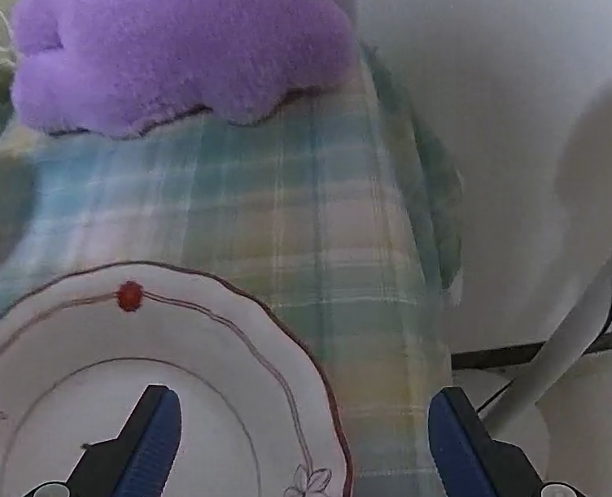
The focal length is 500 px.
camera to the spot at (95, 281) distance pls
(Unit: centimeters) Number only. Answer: 19.7
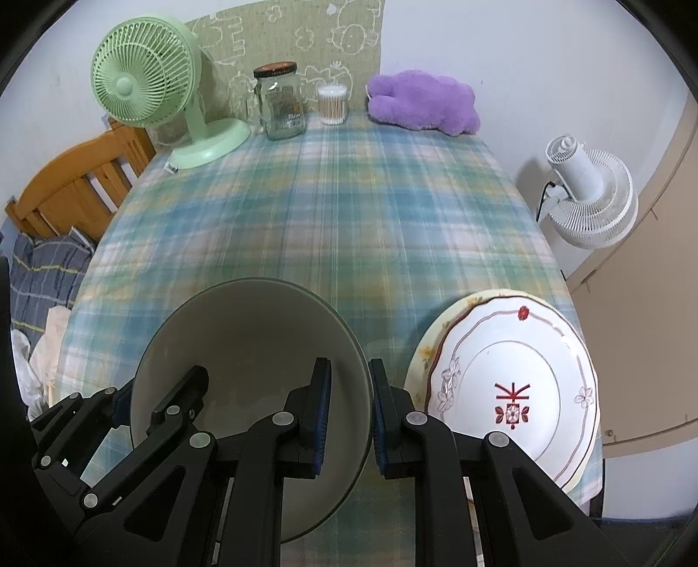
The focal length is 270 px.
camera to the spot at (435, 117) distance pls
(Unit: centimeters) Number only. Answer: 39.8
